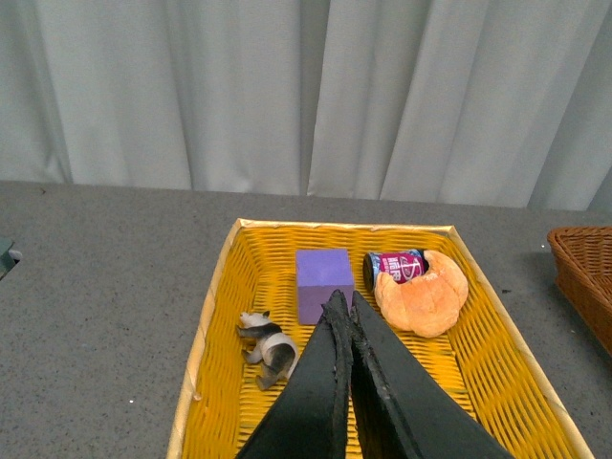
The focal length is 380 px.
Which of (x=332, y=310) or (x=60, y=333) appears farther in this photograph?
(x=60, y=333)

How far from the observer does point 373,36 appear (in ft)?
1.625

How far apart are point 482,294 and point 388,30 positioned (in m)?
0.357

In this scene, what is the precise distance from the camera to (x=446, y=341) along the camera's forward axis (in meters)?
0.405

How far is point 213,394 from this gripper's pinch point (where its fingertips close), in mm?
241

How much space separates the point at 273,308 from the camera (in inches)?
16.90

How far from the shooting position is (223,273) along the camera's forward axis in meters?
0.392

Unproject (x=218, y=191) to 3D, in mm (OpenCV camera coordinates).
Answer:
(-146, -73, 640)

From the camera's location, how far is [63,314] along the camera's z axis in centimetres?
41.6

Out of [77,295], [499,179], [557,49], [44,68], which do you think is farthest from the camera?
[499,179]

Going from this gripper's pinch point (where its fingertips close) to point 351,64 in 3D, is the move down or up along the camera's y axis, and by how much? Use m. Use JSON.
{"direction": "up", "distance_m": 0.245}

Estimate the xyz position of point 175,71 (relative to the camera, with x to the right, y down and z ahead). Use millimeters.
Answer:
(-186, -234, 541)

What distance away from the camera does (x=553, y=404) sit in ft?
0.941

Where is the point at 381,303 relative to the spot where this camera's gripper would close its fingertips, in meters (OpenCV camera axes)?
(0.070, 0.054, 0.302)

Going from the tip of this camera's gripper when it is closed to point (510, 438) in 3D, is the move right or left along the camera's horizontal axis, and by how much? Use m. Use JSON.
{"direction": "right", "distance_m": 0.155}

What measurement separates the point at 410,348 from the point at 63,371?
34.2 centimetres

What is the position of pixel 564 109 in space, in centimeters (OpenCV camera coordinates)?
(38.9, -18.9, 56.7)

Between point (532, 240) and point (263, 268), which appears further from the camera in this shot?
point (532, 240)

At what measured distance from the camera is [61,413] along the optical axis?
327 mm

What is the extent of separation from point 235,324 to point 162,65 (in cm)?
38.1

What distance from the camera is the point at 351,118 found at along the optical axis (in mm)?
552

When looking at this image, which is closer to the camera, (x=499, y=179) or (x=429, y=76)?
(x=429, y=76)

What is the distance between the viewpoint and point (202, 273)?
1.566 feet

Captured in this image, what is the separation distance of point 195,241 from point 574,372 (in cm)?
47.2

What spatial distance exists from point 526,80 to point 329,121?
0.282 meters

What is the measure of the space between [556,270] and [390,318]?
11.52 inches

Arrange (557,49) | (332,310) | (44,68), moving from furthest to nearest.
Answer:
(44,68)
(557,49)
(332,310)
